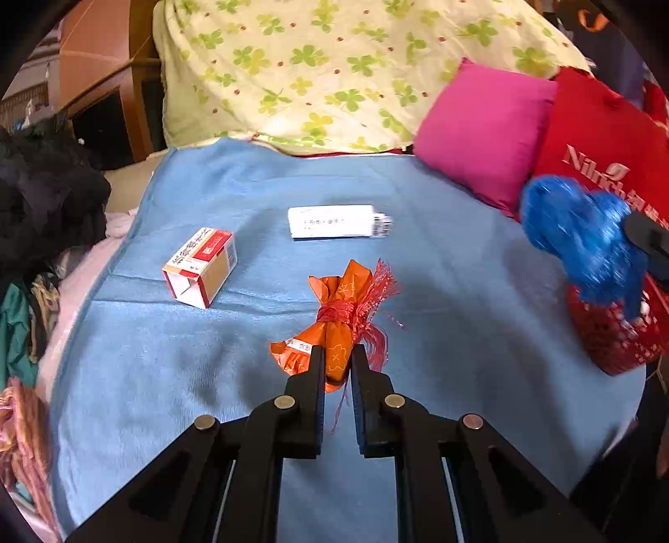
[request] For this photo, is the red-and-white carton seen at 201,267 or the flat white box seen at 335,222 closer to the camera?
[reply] red-and-white carton
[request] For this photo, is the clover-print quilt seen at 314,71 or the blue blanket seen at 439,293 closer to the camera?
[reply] blue blanket
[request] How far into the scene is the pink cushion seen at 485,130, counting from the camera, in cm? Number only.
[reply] 36.4
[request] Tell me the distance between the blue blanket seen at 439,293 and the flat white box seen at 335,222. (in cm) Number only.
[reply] 14.7
